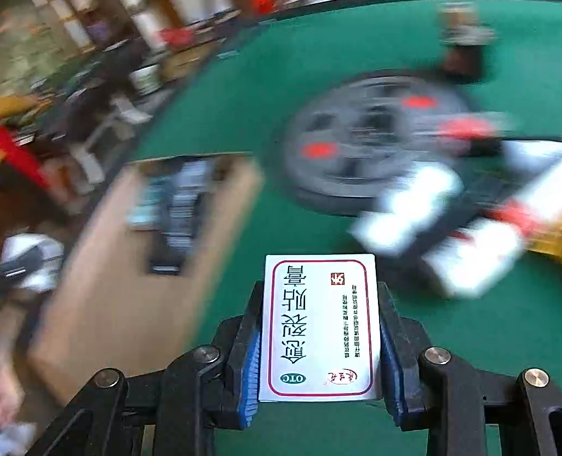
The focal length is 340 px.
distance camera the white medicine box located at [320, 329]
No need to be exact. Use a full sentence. In this image, the depth of the white medicine box located at [320, 329] is roughly 0.09 metres.
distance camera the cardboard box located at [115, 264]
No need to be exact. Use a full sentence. In this image, the depth of the cardboard box located at [115, 264] is roughly 0.37 metres.
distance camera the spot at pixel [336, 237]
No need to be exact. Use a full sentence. In this image, the depth of the spot at pixel [336, 237] is roughly 0.28 metres.
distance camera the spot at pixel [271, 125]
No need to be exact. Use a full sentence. In this image, the depth of the spot at pixel [271, 125] is roughly 0.41 metres.
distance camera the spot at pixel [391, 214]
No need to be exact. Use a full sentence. In this image, the depth of the spot at pixel [391, 214] is roughly 0.24 metres.
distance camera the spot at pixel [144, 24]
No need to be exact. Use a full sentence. In this image, the depth of the spot at pixel [144, 24] is roughly 2.49 metres.
